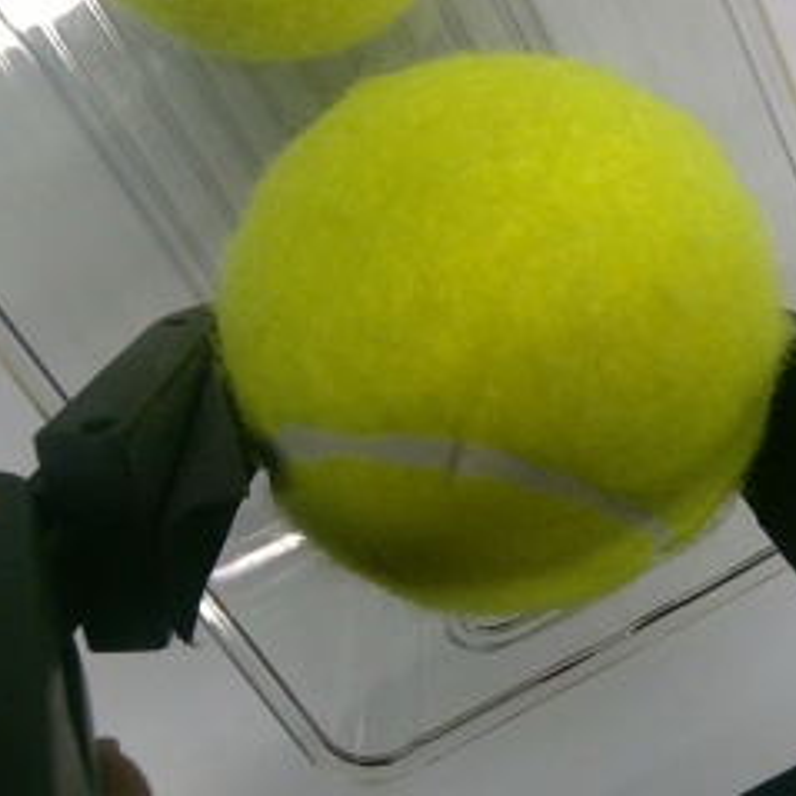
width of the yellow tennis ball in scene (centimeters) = 5.3
